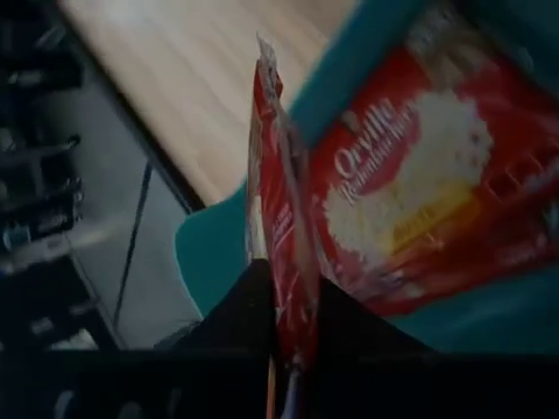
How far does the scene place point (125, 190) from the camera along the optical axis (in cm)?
283.9

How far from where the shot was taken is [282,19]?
0.282 m

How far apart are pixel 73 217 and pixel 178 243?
4112mm

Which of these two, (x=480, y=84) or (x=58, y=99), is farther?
(x=58, y=99)

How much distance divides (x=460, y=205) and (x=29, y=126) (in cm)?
419.1

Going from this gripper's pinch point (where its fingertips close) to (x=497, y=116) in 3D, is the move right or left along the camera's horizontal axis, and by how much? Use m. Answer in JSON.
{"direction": "right", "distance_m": 0.090}

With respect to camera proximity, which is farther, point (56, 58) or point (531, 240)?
point (56, 58)

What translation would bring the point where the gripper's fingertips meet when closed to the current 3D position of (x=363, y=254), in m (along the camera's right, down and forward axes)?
(0.050, 0.007, 0.126)

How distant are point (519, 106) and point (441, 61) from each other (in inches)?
1.54

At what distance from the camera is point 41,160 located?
3296 mm

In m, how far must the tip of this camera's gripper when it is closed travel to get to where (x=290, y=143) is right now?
0.039

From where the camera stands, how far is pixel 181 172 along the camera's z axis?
460mm

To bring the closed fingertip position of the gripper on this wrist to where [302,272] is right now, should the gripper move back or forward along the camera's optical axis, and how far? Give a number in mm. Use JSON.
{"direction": "back", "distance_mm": 30}

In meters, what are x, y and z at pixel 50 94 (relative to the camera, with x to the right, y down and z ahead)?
(-2.175, -1.093, 3.407)

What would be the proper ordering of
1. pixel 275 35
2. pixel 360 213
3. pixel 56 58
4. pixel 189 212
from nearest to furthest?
1. pixel 360 213
2. pixel 275 35
3. pixel 189 212
4. pixel 56 58

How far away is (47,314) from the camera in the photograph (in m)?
3.637

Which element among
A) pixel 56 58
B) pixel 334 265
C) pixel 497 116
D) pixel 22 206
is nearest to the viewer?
pixel 497 116

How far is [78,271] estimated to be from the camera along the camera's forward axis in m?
4.121

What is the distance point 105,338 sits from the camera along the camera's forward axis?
379.2cm

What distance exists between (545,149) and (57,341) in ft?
14.296

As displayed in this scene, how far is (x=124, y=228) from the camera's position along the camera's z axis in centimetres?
310.5

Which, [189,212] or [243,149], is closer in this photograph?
[243,149]

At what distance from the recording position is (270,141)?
0.314ft

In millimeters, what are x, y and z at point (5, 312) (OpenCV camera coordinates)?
(-2706, 1018, 3476)

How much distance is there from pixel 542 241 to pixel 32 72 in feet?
10.316

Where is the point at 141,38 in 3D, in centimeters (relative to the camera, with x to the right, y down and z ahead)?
(-16.1, -19.9, 42.8)

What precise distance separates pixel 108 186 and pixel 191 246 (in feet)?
10.214
